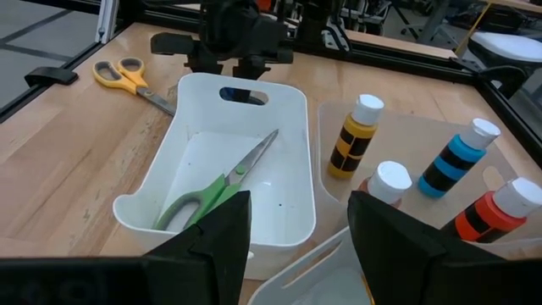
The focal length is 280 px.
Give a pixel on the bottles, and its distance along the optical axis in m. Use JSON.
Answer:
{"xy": [462, 157], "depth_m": 0.283}

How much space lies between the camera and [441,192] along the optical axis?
1.048 feet

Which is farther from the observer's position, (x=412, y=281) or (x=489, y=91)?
(x=489, y=91)

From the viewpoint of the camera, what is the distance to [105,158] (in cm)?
30.2

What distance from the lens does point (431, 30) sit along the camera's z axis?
220.7cm

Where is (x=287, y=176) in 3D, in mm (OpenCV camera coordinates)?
(17, 25, 311)

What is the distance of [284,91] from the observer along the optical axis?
1.014 feet

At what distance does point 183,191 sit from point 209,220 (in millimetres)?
217

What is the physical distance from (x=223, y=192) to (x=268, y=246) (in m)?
0.11

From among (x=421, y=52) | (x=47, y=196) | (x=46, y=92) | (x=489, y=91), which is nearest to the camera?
(x=47, y=196)

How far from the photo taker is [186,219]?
0.26 metres

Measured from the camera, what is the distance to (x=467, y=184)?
353 mm

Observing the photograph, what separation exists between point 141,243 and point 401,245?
180mm

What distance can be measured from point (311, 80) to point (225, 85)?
0.23 metres

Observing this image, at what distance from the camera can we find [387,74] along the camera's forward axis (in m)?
0.55

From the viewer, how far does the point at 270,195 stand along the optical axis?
0.29 metres

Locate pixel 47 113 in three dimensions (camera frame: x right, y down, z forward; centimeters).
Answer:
(-28.0, -5.0, 33.7)
